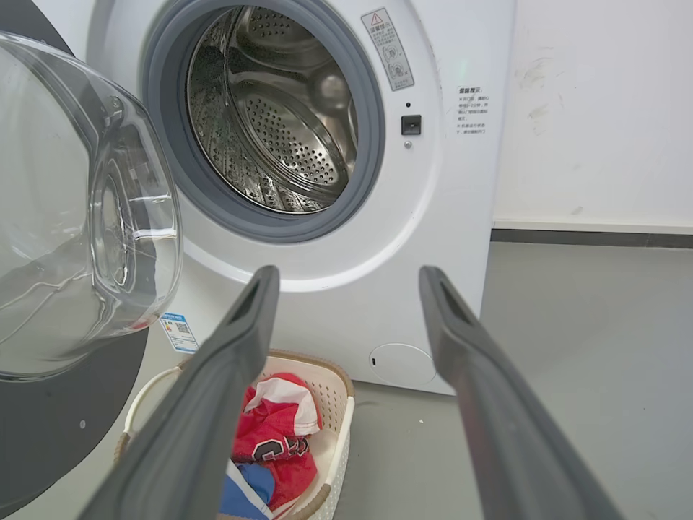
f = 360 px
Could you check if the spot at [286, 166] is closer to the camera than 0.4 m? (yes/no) no
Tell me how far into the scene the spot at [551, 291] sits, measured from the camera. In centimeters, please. 87 cm
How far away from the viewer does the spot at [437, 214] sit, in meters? 0.44 m
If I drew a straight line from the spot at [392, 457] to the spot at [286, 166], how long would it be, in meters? 0.67 m
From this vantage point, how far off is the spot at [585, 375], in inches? 26 in
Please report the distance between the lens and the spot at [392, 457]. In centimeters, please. 57 cm
